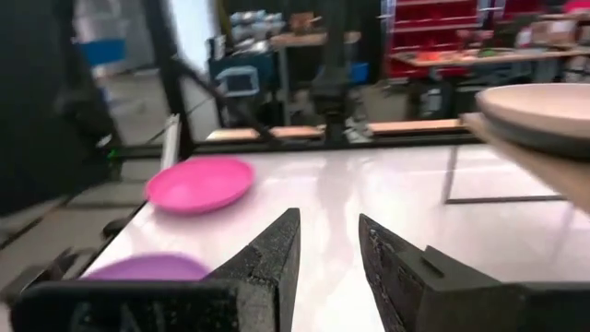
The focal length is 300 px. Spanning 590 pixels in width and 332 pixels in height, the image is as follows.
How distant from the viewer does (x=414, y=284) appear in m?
0.063

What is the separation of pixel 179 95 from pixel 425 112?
7.603 ft

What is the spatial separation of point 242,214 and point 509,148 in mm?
359

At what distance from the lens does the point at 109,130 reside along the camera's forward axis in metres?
0.718

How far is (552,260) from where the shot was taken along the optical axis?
35.0 cm

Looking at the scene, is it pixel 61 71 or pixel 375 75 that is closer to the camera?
pixel 61 71

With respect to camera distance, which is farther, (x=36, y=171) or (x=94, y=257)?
(x=36, y=171)

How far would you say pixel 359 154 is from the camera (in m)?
0.633

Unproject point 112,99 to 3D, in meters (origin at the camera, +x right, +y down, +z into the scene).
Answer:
(-2.305, -0.861, 3.743)

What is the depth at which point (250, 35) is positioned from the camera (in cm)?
234.3

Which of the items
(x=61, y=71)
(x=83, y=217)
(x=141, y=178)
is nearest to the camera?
(x=61, y=71)

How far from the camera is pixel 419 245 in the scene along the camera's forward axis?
15.28 inches

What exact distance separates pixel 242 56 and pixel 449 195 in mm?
2165

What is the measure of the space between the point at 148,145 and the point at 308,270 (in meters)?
0.560

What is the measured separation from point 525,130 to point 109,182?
8.942 feet

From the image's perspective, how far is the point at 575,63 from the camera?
2.874 m

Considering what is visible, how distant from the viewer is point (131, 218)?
486mm

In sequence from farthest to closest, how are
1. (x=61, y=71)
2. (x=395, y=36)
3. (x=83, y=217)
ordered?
(x=395, y=36), (x=83, y=217), (x=61, y=71)

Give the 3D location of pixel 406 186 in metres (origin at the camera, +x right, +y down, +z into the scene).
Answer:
(0.189, 0.033, 0.510)

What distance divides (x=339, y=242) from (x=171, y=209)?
0.263 m

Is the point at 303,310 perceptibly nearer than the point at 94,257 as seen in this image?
Yes

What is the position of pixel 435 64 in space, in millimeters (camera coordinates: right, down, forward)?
(1184, -874, 2515)

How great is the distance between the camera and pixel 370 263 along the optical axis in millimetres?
91
